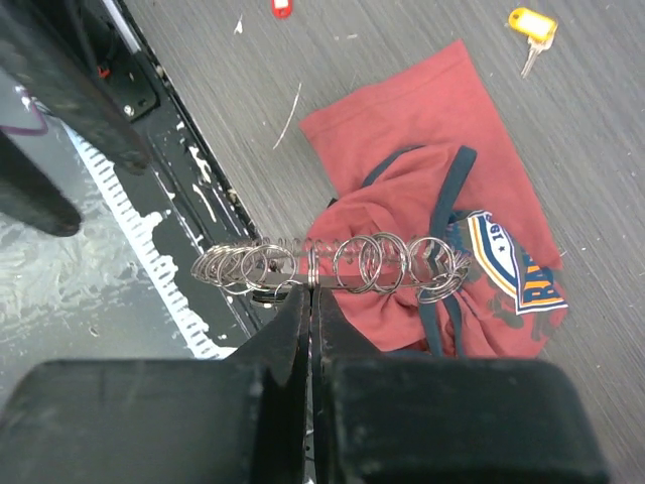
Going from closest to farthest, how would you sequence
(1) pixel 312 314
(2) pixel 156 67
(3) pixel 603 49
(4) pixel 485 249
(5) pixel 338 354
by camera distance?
(5) pixel 338 354 → (1) pixel 312 314 → (4) pixel 485 249 → (3) pixel 603 49 → (2) pixel 156 67

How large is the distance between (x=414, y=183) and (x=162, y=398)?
37.3cm

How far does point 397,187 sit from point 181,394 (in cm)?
36.8

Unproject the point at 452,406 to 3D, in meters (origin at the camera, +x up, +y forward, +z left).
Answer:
(-0.013, 0.032, -0.011)

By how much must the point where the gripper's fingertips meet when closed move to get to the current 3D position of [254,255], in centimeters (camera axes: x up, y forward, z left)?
(1.4, 2.1, 2.5)

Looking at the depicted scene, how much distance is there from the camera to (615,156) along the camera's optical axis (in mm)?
406

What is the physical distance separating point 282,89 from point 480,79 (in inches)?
8.38

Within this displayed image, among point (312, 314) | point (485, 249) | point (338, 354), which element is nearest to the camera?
point (338, 354)

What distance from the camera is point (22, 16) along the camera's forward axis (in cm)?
7.8

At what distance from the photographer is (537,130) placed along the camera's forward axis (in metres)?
0.413

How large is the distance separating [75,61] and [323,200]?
0.348 metres

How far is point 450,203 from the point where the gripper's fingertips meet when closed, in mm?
280

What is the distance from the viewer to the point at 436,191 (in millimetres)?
390

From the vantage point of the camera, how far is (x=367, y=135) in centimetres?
40.6

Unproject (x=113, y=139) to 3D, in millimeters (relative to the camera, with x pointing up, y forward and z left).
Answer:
(26, 95, 49)

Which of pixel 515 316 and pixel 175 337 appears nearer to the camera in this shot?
pixel 515 316

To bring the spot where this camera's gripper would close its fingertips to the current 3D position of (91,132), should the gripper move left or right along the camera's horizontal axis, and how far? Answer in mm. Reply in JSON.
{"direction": "left", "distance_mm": 51}

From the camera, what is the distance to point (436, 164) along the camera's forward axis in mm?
383

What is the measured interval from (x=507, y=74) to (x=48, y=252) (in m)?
0.557

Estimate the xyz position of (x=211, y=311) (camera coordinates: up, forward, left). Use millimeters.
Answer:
(-73, 449, 120)

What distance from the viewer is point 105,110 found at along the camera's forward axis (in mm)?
92

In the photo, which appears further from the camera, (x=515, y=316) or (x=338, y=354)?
(x=515, y=316)

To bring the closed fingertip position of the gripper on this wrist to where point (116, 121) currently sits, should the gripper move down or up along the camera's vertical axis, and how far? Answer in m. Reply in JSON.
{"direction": "up", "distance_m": 0.048}

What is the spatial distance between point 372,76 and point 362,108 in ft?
0.168

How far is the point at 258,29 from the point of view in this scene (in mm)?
441

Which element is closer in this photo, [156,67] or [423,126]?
[423,126]

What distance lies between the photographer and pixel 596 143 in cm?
40.8
